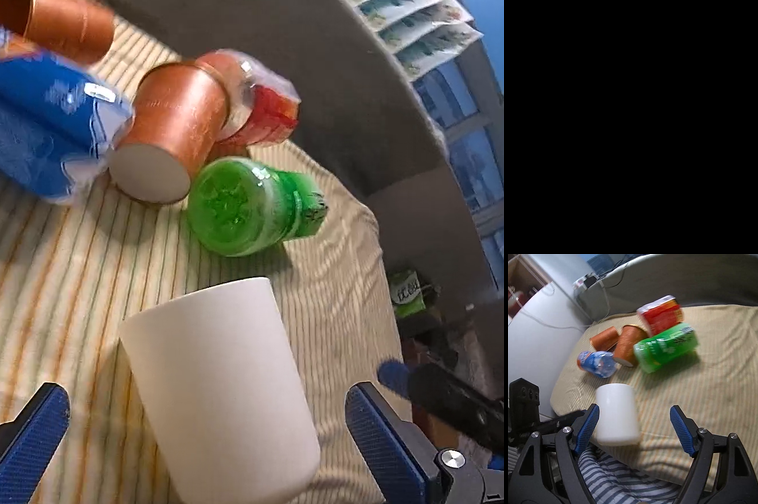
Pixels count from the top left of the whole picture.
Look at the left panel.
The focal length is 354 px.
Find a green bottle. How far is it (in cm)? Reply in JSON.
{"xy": [250, 206], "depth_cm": 20.8}
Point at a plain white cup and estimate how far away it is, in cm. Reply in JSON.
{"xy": [218, 398], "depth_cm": 12.3}
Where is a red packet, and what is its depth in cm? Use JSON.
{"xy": [261, 106], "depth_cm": 24.6}
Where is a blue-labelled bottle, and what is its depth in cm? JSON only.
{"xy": [14, 112], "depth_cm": 11.7}
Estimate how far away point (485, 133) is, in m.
1.12
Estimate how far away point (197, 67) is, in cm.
20.5
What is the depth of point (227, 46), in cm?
37.0
